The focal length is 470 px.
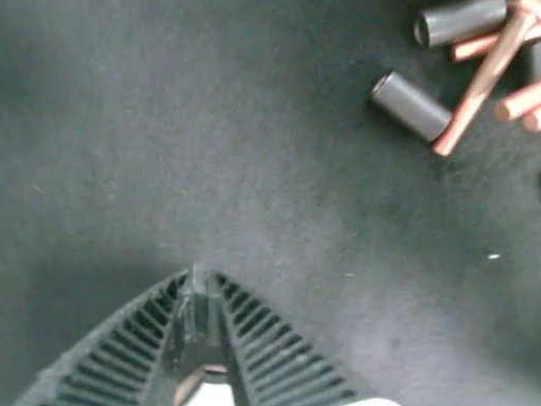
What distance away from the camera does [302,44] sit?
0.700 feet

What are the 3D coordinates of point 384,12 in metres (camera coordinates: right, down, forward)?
(0.050, -0.084, 0.212)

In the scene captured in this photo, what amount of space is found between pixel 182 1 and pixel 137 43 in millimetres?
27

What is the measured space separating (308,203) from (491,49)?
0.331ft

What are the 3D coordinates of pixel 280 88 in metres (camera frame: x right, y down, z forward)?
(0.005, -0.051, 0.215)

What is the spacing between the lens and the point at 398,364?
0.737ft

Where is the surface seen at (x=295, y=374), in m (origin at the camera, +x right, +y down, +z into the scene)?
(0.005, 0.033, 0.090)

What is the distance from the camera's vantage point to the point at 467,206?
22.0 cm

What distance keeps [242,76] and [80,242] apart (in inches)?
4.25

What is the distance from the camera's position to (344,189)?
0.218 metres

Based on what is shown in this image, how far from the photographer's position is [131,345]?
3.87 inches

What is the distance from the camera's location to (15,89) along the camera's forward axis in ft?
0.704

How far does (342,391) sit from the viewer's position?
0.087 m

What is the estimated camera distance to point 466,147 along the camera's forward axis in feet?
0.714

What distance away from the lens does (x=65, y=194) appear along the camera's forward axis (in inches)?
8.61

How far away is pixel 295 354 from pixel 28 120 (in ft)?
0.592

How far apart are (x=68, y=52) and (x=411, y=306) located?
19.6 cm

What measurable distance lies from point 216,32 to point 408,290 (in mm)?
147
